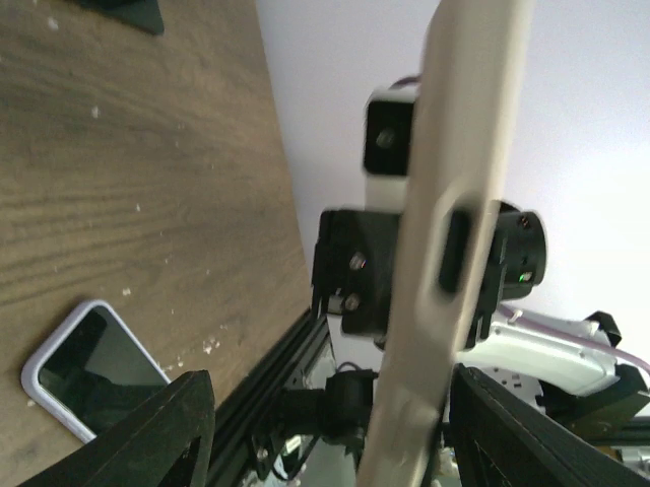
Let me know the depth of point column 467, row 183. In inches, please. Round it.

Maybe 3 inches.

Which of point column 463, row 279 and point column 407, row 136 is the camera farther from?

Point column 407, row 136.

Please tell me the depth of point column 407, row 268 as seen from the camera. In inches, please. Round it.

Around 3 inches.

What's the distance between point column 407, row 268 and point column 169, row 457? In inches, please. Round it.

Best guess: 2 inches.

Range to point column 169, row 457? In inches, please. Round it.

About 3 inches from the camera.

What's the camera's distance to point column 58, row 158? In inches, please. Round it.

I'd estimate 11 inches.

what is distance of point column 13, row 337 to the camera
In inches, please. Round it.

Roughly 9 inches from the viewpoint.

